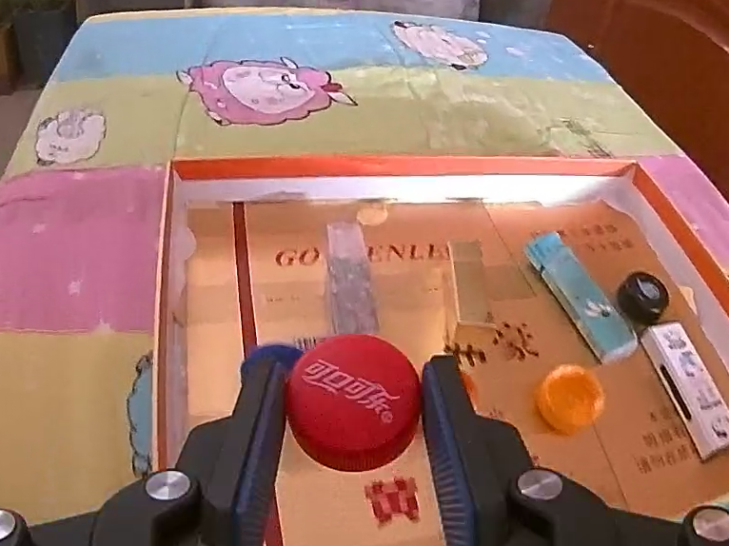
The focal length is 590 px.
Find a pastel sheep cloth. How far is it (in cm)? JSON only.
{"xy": [382, 91], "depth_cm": 45.5}
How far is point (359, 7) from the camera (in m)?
1.285
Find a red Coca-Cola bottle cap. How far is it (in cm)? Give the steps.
Pixel: (355, 400)
Endpoints: (353, 334), (353, 473)
Span in pixels = 473 - 334 = 139 px
Physical span ~ 3.0 cm
Depth = focal length * physical span / span in pixels = 590 * 3.0 / 139 = 12.7 cm
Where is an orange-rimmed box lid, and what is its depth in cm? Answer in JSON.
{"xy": [410, 167], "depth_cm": 33.3}
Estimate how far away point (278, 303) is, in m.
0.275
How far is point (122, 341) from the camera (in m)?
0.246
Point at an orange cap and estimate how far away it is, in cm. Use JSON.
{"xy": [569, 398], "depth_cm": 23.9}
